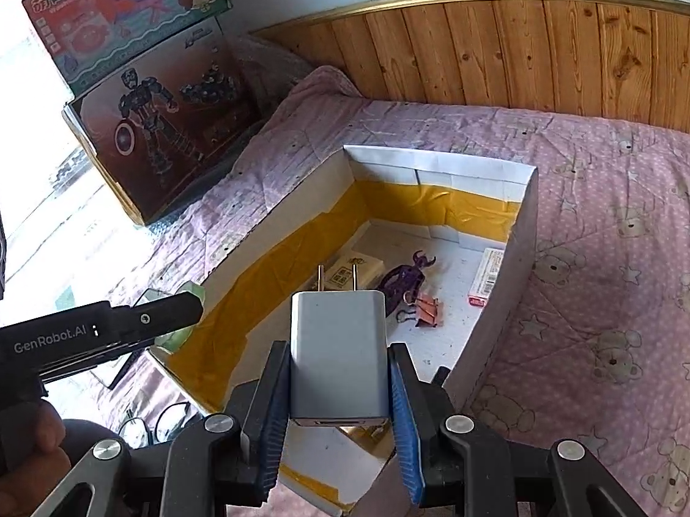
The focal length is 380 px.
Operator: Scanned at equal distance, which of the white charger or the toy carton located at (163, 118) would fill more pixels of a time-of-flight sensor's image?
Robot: the toy carton
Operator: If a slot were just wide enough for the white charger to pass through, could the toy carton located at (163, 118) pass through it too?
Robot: no
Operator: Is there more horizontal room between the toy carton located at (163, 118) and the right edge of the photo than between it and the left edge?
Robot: yes
